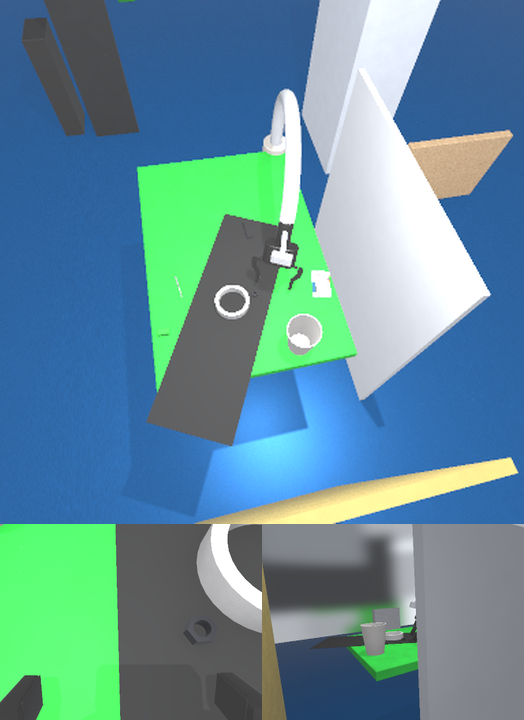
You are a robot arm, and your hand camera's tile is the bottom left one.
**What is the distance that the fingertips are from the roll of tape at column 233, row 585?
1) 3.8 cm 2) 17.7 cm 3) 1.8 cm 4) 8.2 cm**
4

